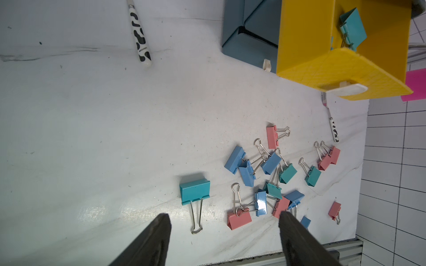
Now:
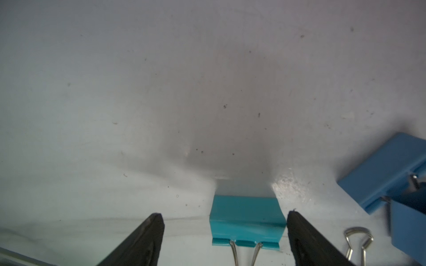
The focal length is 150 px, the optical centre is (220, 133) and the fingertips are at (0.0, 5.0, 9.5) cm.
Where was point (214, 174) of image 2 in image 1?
[178, 174]
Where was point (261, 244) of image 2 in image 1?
[203, 198]
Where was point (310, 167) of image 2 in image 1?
[214, 162]
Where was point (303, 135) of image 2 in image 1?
[210, 151]
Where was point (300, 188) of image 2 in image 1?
[212, 172]
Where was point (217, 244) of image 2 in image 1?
[184, 204]
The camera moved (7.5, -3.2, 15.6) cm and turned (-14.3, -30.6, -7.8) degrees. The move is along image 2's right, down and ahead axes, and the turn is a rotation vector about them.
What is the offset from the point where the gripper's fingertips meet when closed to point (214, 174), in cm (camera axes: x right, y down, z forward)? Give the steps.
In image 1: (178, 174)
Lens distortion: small
With the camera's turn undone = (178, 174) rotated by (14.3, 30.6, 7.8) degrees = (258, 134)
Disparity in x = 258 - 214 = 44 px
Pixels from centre = 258 - 220 = 38 px
Depth = (focal length * move right - pixels from centre * move ahead) / disparity = (150 * 7.5 - 38 * 15.6) / 44 = (1125 - 592.8) / 44 = 532.2 / 44 = 12.1 cm
Right of the camera ≈ -0.4 cm
Down from the camera ≈ 3.1 cm
Offset = (right, down, depth) - fingertips = (-0.4, 3.1, 12.1) - (0.0, 5.0, 9.5) = (-0.4, -1.9, 2.6) cm
Would closing now pinch that exact spot? no
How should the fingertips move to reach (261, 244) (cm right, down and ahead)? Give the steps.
In image 1: (203, 198)
Lens distortion: small
With the camera's turn undone = (203, 198) rotated by (14.3, 30.6, 7.8) degrees = (279, 162)
Disparity in y = 162 - 244 = -82 px
Pixels from centre = 162 - 133 = 29 px
Depth = (focal length * move down - pixels from centre * move ahead) / disparity = (150 * (-3.2) - 29 * 15.6) / (-82) = (-480 - 452.4) / (-82) = -932.4 / (-82) = 11.4 cm
Right of the camera ≈ 3.1 cm
Down from the camera ≈ 7.9 cm
Offset = (right, down, depth) - fingertips = (3.1, 7.9, 11.4) - (0.0, 5.0, 9.5) = (3.1, 2.9, 1.9) cm
Would closing now pinch that exact spot? no
